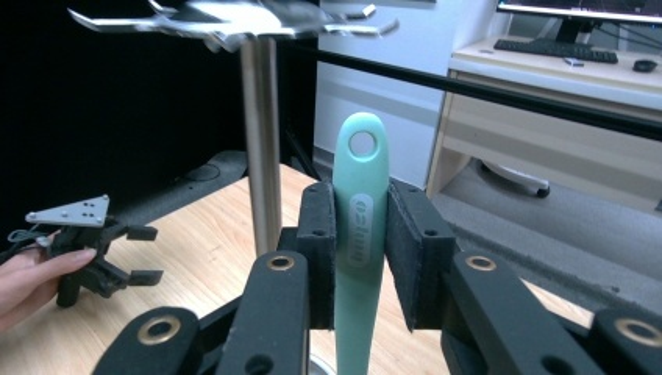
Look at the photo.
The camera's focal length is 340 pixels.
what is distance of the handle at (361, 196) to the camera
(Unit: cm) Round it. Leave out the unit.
10

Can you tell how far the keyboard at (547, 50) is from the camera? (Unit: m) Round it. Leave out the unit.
1.33

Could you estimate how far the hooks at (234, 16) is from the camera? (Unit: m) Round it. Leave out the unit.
0.13

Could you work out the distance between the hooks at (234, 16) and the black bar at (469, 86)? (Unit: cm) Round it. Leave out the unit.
109

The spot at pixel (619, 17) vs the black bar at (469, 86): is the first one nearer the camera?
no

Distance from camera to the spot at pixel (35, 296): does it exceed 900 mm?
no

